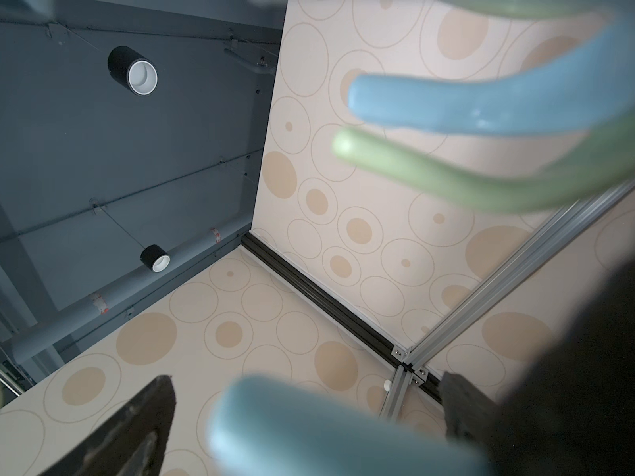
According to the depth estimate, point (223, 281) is 0.658 m from the camera.
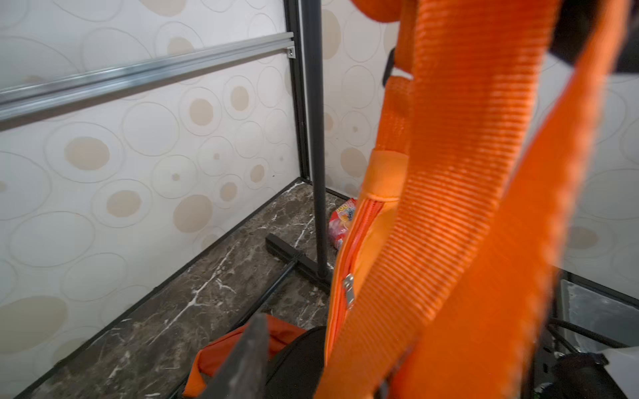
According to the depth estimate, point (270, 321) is 0.421 m from the camera.
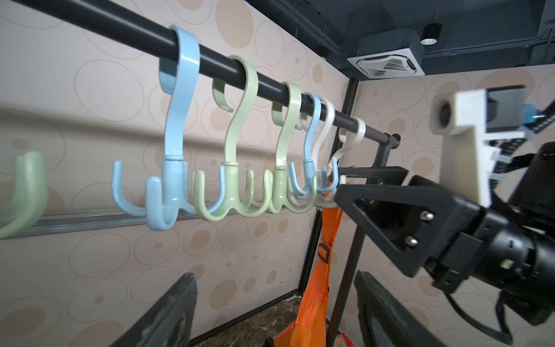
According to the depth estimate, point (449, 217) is 0.130 m from the camera.
